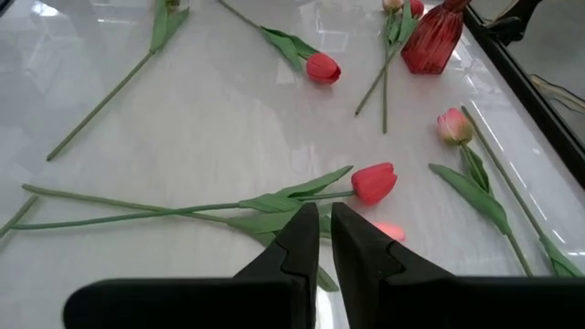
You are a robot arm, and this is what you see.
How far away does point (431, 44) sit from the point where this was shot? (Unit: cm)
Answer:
It's 41.6 centimeters away.
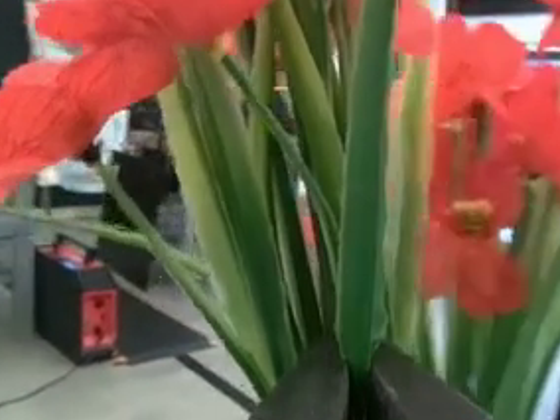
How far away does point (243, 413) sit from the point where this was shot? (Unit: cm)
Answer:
It's 229.0 centimeters away.
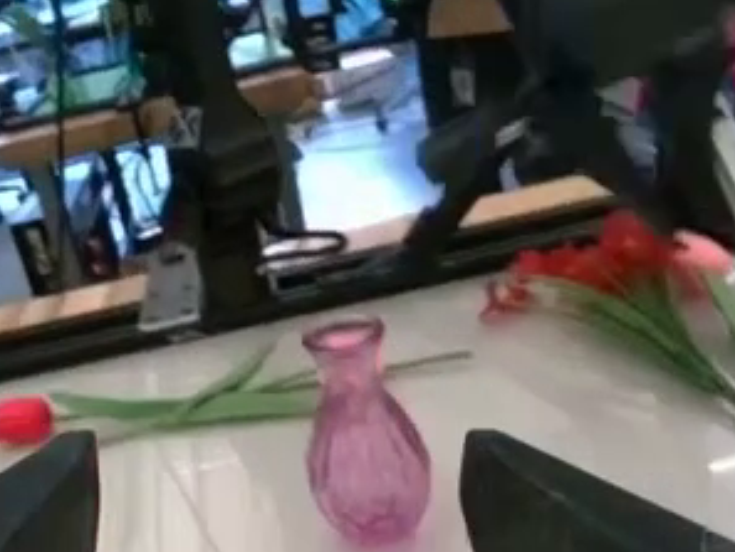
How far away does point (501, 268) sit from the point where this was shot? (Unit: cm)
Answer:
It's 67.1 centimeters away.
